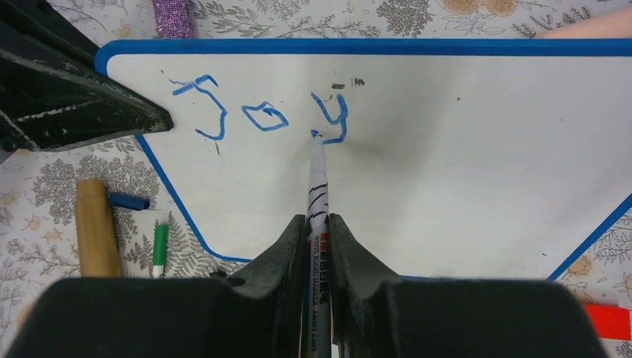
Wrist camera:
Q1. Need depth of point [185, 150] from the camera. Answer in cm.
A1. approx. 20.5 cm

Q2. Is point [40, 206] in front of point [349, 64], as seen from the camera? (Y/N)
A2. N

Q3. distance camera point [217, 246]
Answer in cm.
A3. approx. 29.0 cm

